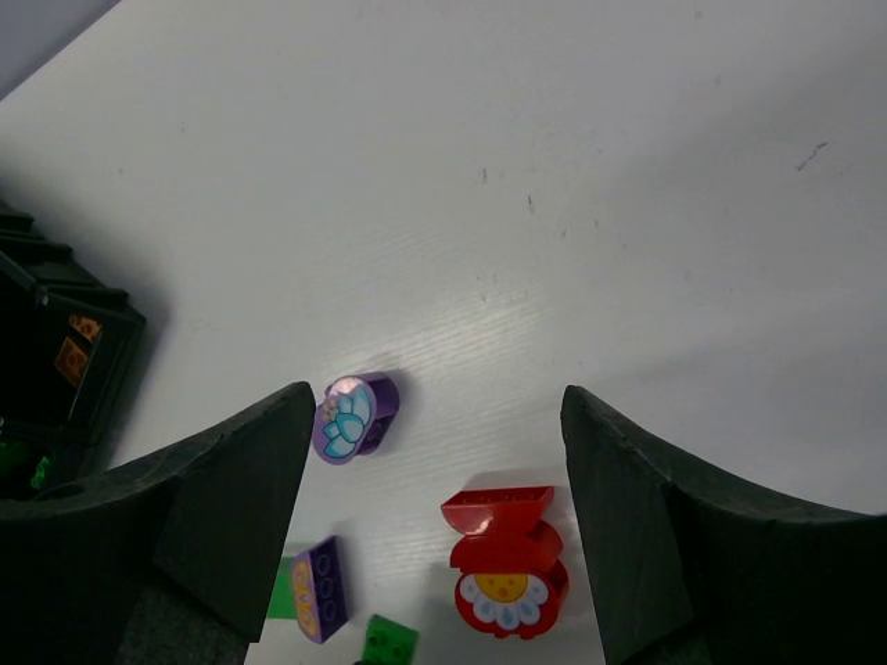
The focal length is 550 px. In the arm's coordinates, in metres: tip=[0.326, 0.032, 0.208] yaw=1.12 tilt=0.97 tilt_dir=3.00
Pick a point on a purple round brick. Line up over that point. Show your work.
Purple round brick: at (356, 416)
Where the gripper would land: (583, 369)
Gap right in the picture: about -0.139 m
Gap up in the picture: about -0.030 m
Picture right, in the arm's axes = (cos(yaw), sin(yaw)) = (cos(1.12), sin(1.12)) = (0.436, 0.900)
Picture up, in the arm's axes = (-sin(yaw), cos(yaw)) = (-0.900, 0.436)
Move = gap right * picture right + gap up * picture up = -0.139 * (0.436, 0.900) + (-0.030) * (-0.900, 0.436) = (-0.034, -0.138) m
New position = tip + move = (0.326, 0.032) + (-0.034, -0.138) = (0.292, -0.106) m
Length of the move = sqrt((-0.034)^2 + (-0.138)^2) = 0.142 m
Lined up to begin with (within 0.02 m)? 0.142 >= 0.02, so no
